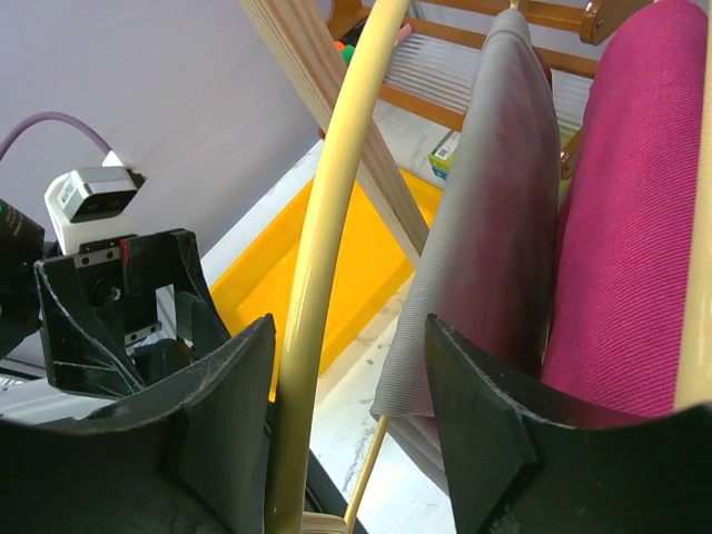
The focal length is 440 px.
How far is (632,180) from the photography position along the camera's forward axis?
169 millimetres

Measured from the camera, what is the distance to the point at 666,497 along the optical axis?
3.9 centimetres

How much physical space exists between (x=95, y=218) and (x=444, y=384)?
32.2 centimetres

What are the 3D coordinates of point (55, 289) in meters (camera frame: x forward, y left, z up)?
(0.290, 0.201, -0.015)

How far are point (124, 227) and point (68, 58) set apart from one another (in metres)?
0.404

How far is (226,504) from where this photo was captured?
90 mm

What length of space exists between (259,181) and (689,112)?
79.9 centimetres

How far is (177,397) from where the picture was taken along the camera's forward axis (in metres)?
0.083

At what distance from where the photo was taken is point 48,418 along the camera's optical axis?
53.1cm

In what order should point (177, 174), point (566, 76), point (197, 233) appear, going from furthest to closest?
point (197, 233)
point (177, 174)
point (566, 76)

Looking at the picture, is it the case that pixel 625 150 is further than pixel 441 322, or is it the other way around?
pixel 625 150

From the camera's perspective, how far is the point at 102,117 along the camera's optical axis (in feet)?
2.161

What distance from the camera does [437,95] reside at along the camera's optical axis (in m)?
0.604

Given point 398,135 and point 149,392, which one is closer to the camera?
point 149,392

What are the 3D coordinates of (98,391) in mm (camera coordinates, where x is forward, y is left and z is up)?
(314, 186, -90)

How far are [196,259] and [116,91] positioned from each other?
16.75 inches

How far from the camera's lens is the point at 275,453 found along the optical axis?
114 mm

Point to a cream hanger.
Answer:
(334,167)
